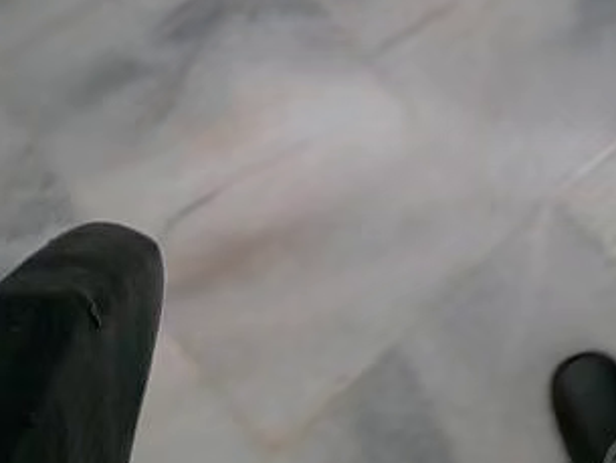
[request] From the camera, how far is the spot at (534, 33)?
1: 4766 mm 2: 1268 mm 3: 654 mm 4: 2459 mm
[reply] 3
[request] In this picture, how far from the camera is the spot at (15, 217)?
1: 493 mm 2: 731 mm
[reply] 2
[request] Of the spot at (112, 441) and the spot at (612, 100), which is a longer way from the camera?
1: the spot at (612, 100) 2: the spot at (112, 441)
[reply] 1
